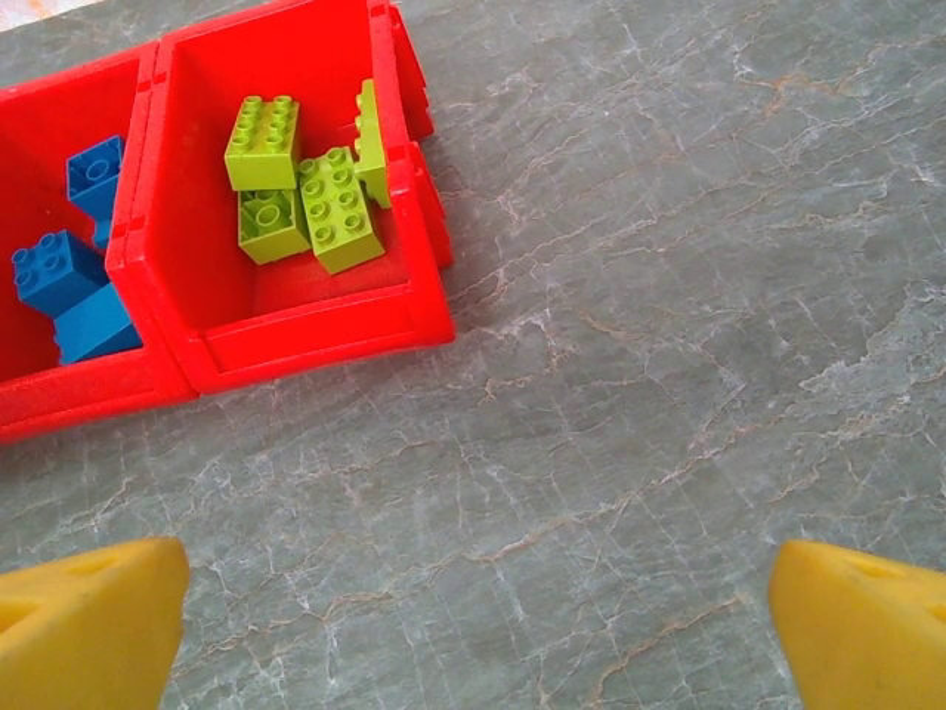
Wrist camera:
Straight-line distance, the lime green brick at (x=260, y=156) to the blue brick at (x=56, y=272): twelve centimetres.
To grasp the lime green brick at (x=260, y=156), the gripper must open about three centimetres.
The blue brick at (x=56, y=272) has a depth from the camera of twenty-nine centimetres.
